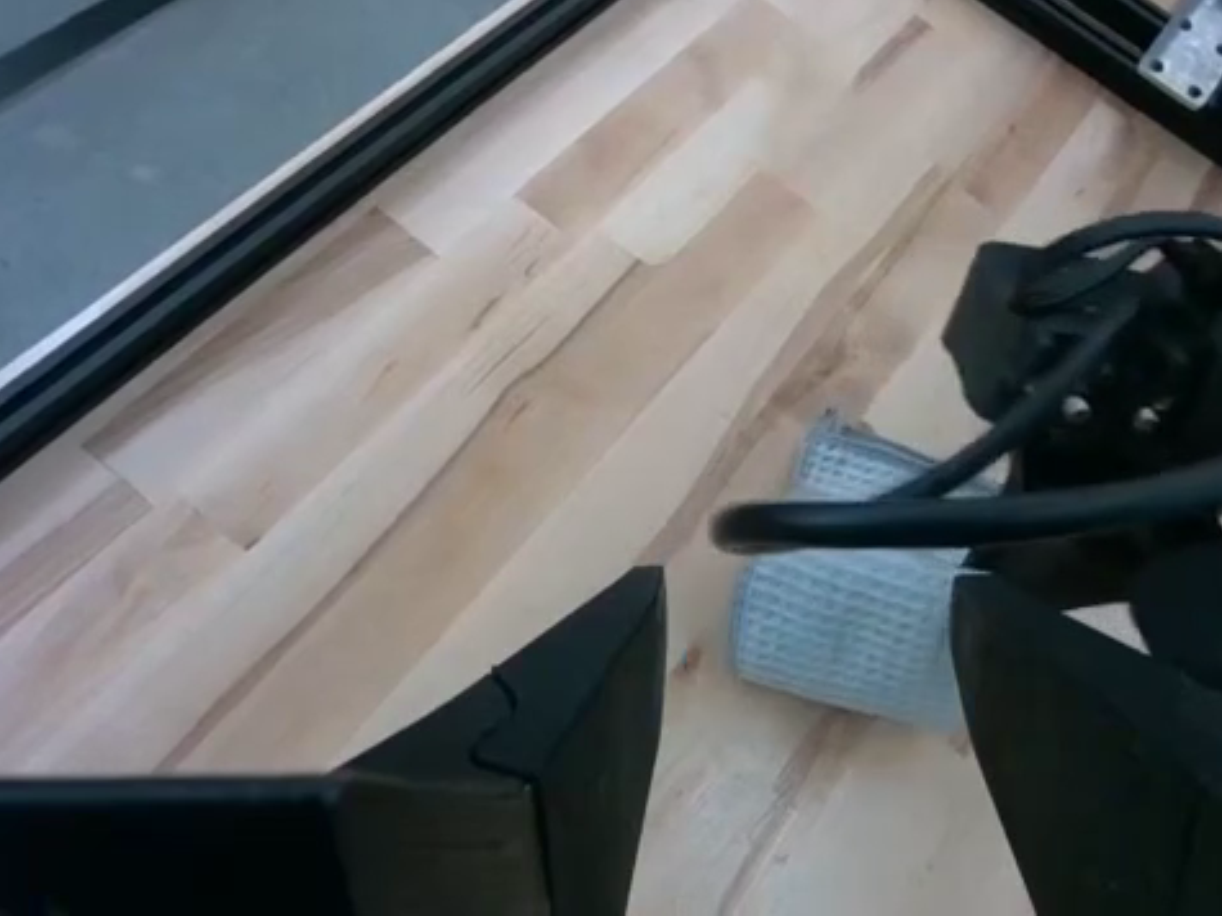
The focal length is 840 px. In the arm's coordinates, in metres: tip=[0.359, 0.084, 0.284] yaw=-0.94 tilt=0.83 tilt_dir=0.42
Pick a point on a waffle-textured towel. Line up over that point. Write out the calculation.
Waffle-textured towel: at (845, 621)
Spot straight below the gripper: (614, 790)
Offset right in the image: about 0.084 m
Offset up in the image: about 0.061 m
Image right, in the arm's axes = (cos(yaw), sin(yaw)) = (cos(-0.94), sin(-0.94)) = (0.590, -0.808)
Image up, in the arm's axes = (-sin(yaw), cos(yaw)) = (0.808, 0.590)
Move = offset right * image right + offset up * image up = 0.084 * (0.590, -0.808) + 0.061 * (0.808, 0.590) = (0.099, -0.032) m
Target = tip + move = (0.359, 0.084) + (0.099, -0.032) = (0.458, 0.052) m
Length of the move = sqrt(0.099^2 + (-0.032)^2) = 0.104 m
Lined up to begin with (within 0.02 m)? 0.104 >= 0.02, so no
